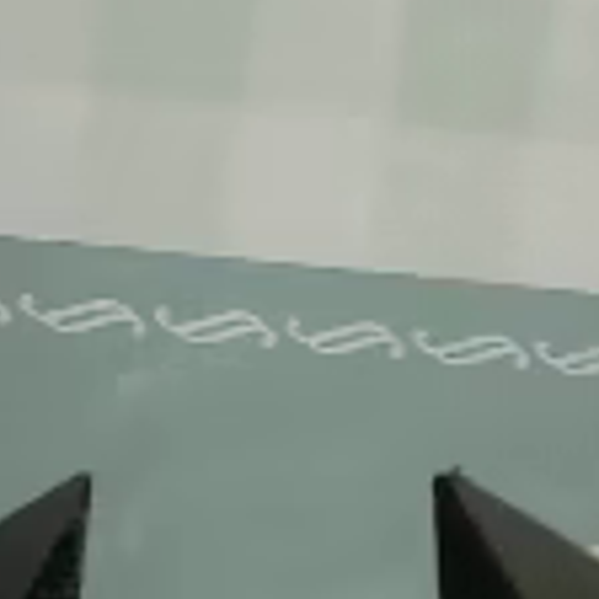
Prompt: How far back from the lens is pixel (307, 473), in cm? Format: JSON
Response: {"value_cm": 34}

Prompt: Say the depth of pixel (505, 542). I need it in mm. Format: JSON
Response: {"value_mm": 168}

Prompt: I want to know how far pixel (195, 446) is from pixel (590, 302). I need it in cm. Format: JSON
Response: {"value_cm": 12}

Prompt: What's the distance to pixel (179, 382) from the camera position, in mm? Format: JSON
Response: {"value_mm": 331}

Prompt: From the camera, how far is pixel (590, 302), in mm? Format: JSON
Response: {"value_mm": 348}

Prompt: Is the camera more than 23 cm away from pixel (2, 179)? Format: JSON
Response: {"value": true}

